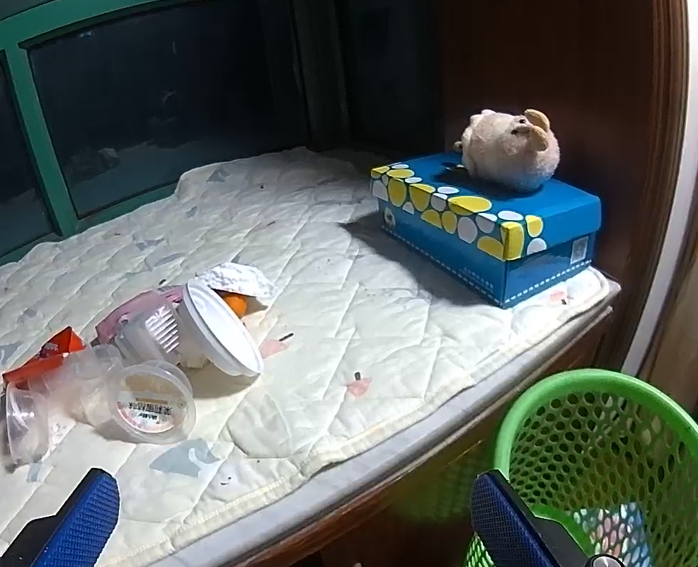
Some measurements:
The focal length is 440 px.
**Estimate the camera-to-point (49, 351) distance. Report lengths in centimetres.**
33.2 cm

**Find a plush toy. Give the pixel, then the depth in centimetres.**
(511, 141), 38.0 cm

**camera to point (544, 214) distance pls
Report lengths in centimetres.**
36.6 cm

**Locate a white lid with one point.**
(221, 329)

